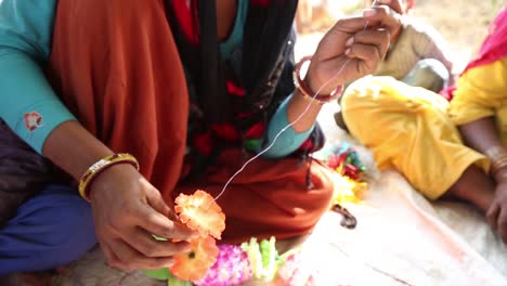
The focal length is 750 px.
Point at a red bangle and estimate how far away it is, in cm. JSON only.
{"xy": [308, 90], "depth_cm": 105.4}
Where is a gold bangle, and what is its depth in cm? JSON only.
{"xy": [101, 169], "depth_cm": 86.3}
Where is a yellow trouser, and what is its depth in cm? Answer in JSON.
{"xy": [408, 132], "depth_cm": 133.9}
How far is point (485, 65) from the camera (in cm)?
128.5
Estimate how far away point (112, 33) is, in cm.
92.9
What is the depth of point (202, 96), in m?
1.072
